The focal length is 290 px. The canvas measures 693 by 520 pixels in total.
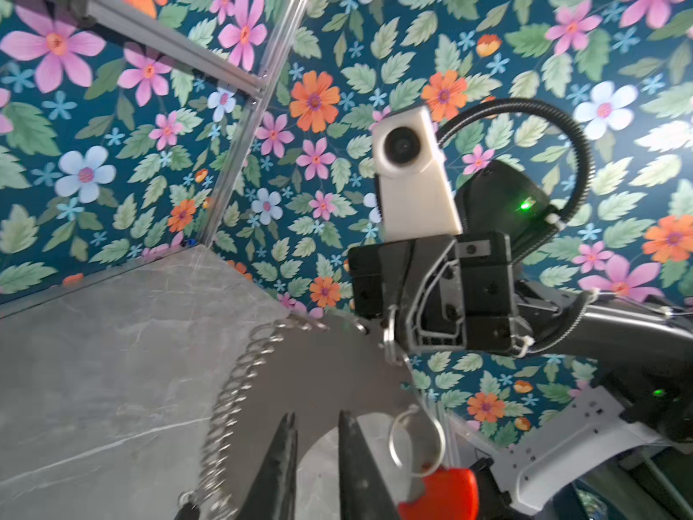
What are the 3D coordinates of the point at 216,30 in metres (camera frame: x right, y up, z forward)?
(-0.228, 0.373, 0.490)

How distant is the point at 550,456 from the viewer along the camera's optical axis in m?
0.412

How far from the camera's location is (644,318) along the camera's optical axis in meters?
0.315

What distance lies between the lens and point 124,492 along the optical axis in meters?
0.304

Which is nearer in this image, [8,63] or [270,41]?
[8,63]

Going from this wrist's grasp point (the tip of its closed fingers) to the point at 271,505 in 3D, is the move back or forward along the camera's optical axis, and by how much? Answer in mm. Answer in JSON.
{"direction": "back", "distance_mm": 33}

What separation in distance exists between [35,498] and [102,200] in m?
0.389

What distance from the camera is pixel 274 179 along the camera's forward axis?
0.737m

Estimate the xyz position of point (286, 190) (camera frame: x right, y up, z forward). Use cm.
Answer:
(-15.9, 16.7, 73.9)

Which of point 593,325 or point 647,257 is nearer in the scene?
point 593,325

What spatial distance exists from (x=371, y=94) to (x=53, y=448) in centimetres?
74.7

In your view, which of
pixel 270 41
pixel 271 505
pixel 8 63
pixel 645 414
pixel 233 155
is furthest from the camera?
pixel 233 155

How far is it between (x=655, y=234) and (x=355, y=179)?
0.596 m

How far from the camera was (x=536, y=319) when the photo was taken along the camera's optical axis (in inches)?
11.15

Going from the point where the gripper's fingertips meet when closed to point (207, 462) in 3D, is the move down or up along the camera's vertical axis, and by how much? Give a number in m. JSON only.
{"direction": "down", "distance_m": 0.048}

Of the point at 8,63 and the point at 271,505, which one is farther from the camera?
the point at 8,63

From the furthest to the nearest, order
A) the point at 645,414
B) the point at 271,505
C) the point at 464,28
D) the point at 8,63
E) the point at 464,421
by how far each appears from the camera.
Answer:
the point at 464,421
the point at 464,28
the point at 645,414
the point at 8,63
the point at 271,505

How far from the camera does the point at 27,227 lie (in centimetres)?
36.7

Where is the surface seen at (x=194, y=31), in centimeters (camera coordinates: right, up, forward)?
(-24.8, 34.6, 45.2)

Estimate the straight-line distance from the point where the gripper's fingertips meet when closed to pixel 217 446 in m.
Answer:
0.089

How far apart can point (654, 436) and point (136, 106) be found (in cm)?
79.3

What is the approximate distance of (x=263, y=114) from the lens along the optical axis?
2.291ft

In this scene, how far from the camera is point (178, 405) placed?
408 millimetres

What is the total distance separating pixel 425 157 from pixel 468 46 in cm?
55.9

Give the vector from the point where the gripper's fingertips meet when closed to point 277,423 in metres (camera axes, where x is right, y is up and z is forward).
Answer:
(-0.027, -0.029, 0.056)

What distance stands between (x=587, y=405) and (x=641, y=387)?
6.0cm

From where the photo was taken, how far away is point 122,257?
56.1 centimetres
